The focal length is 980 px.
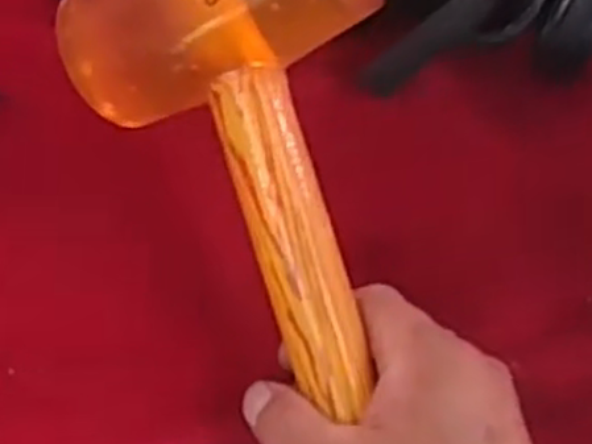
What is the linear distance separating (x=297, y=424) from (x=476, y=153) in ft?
0.64

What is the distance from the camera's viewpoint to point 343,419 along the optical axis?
36.5cm

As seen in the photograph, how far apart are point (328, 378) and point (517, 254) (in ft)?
0.48

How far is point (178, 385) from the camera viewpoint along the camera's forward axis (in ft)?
1.29

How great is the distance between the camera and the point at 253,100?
1.221 feet

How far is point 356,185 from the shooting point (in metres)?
0.49

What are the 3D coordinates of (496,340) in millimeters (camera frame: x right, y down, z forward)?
(87, 53, 448)

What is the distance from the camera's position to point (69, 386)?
398 millimetres

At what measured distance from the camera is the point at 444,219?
482 mm

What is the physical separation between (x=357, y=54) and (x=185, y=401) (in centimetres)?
20.2

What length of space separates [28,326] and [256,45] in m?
0.15

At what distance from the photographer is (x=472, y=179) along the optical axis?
1.605ft

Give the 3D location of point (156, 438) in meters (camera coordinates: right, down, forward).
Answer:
(-0.056, 0.087, 0.387)

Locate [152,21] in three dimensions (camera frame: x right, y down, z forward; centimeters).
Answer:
(-5.4, -7.5, 36.6)

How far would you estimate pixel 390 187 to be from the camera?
1.599 feet

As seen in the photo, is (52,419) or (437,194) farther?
(437,194)

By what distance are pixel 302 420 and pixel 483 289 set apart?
0.14 m

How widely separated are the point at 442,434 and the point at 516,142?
0.20 metres

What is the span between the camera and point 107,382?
398 millimetres
